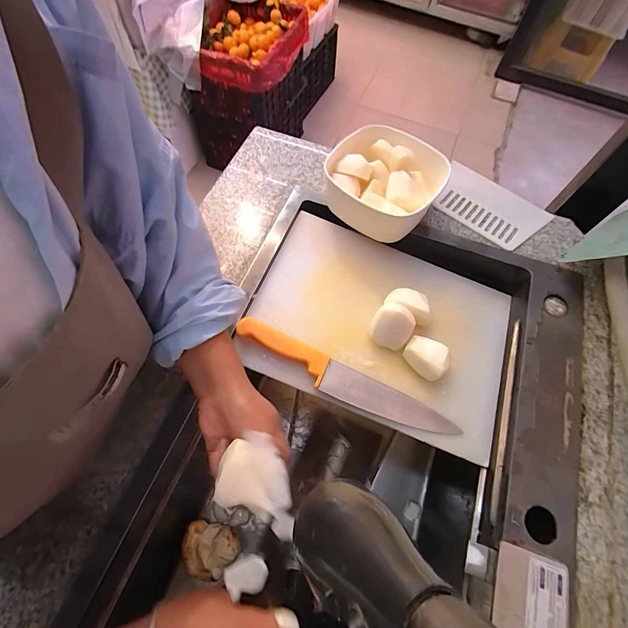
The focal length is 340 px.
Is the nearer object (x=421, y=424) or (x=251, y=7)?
(x=421, y=424)

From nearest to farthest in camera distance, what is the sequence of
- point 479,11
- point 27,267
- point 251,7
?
point 27,267 → point 251,7 → point 479,11

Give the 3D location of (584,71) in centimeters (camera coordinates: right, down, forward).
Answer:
(125.0, -112.3, 158.0)

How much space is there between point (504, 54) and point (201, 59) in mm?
1548

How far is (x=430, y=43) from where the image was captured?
1.847 m

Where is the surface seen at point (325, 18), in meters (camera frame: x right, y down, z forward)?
(0.050, -1.248, 1.444)

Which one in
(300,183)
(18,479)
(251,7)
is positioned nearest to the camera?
(18,479)

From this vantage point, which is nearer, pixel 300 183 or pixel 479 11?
pixel 300 183

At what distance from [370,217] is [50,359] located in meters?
0.383

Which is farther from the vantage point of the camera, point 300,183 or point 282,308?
point 300,183

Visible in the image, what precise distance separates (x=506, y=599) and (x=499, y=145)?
171.8cm

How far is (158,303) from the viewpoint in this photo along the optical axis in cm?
31.0

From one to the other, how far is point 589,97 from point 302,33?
1.270 metres

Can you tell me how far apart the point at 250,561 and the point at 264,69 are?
51.32 inches

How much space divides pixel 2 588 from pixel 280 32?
151.9 centimetres

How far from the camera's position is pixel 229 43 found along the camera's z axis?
3.963 feet

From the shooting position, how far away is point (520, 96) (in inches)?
62.94

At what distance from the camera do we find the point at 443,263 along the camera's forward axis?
51.7 centimetres

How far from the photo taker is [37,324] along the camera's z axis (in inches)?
6.91

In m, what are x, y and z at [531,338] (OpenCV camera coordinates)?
(0.278, 0.032, 0.437)

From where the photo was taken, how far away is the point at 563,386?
1.360 ft

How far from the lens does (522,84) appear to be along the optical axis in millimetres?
1616

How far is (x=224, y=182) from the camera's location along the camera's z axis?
544 millimetres
